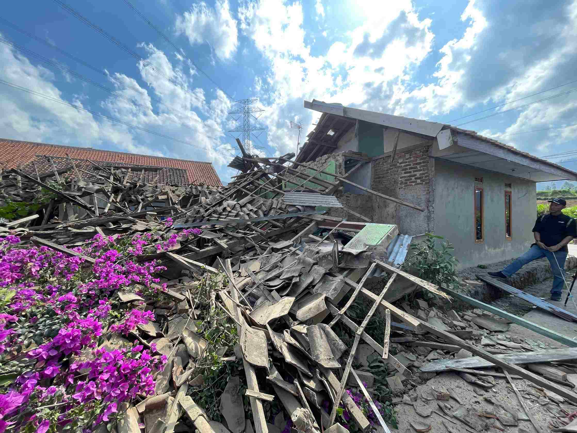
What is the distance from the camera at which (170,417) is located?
184 centimetres

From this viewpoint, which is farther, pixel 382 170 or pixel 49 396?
pixel 382 170

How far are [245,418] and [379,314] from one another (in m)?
2.17

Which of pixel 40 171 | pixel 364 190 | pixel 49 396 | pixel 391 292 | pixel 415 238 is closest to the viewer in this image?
pixel 49 396

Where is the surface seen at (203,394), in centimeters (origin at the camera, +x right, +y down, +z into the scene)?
(-80, 166, 206)

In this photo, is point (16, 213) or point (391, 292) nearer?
point (391, 292)

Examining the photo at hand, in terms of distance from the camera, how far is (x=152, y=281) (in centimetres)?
339

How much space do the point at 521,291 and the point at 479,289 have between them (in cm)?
77

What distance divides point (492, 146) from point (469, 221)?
8.81 ft

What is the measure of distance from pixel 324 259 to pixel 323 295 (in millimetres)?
650

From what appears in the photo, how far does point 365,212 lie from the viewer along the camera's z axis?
7.52m

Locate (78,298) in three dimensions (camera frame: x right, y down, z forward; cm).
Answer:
(-236, 92, 249)

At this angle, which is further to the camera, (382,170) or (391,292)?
(382,170)

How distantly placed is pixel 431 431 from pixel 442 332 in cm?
95

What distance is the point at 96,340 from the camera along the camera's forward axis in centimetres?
216

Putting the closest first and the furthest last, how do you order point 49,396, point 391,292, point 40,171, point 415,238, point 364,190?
point 49,396, point 391,292, point 415,238, point 364,190, point 40,171

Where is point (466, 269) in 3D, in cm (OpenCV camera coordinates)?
(548, 163, 680)

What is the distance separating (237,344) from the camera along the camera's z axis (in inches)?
91.3

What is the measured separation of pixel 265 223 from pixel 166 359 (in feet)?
13.0

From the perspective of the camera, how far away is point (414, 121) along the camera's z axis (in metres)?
5.31

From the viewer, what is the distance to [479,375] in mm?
2713

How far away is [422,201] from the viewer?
20.0 feet

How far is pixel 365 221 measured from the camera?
6.70m
